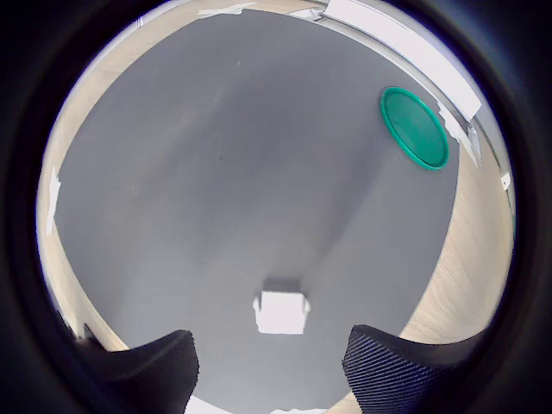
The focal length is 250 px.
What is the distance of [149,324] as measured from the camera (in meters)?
0.123

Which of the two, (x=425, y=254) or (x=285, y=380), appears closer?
(x=285, y=380)

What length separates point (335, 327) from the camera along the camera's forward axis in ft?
0.440

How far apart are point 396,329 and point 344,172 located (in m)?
0.123

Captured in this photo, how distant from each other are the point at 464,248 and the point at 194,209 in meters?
0.237

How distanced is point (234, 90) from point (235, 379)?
0.209 meters

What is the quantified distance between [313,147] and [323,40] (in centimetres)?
15.0

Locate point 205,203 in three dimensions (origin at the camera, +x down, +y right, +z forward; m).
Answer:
(-0.006, -0.043, 0.142)

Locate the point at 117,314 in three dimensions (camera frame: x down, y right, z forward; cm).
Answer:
(7.7, -12.3, 12.0)

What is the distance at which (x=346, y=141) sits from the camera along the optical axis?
6.22 inches

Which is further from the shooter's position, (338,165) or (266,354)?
(338,165)

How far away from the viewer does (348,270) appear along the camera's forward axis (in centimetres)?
14.1

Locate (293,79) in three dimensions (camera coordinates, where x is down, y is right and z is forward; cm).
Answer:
(-10.7, 1.2, 16.6)

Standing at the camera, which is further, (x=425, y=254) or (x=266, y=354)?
(x=425, y=254)

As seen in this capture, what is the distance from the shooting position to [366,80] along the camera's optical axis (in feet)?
0.573

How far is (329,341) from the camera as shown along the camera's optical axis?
5.19 inches

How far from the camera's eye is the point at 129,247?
0.131 m

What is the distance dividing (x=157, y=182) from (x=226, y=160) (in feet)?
0.162

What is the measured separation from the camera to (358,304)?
5.43 inches

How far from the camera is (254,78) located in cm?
16.3

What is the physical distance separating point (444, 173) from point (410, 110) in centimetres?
6.8
